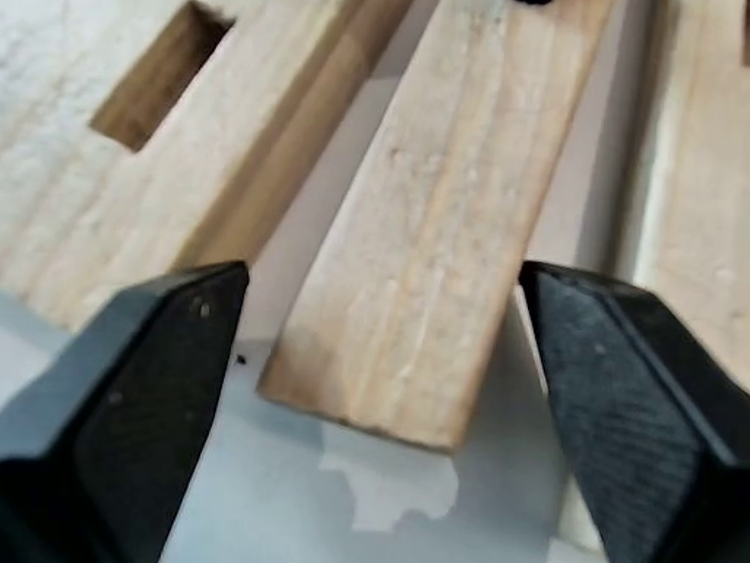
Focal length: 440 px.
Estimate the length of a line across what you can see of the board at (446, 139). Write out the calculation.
Actual size ≈ 3.9 cm
Edges: (385, 118), (550, 176)
Apparent size = sqrt((550 - 385)^2 + (176 - 118)^2) = 175 px
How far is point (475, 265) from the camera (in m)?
0.088
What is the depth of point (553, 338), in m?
0.083
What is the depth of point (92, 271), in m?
0.089
